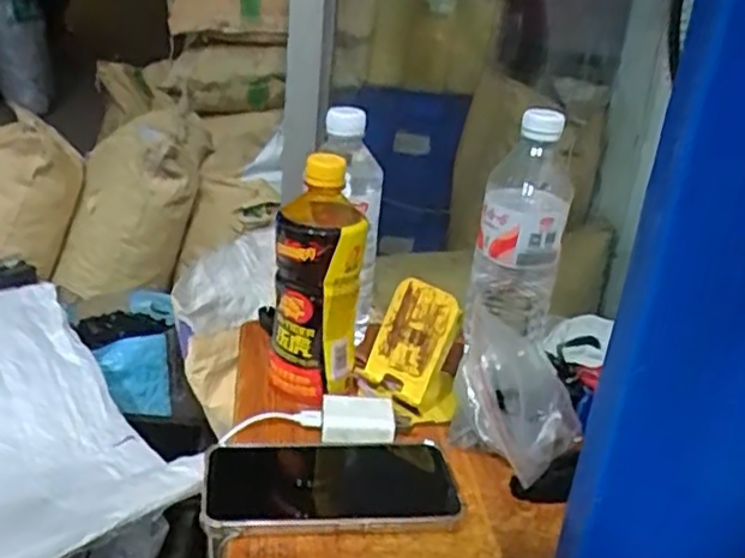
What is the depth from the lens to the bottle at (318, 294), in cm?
59.4
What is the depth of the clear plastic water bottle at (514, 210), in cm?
63.8
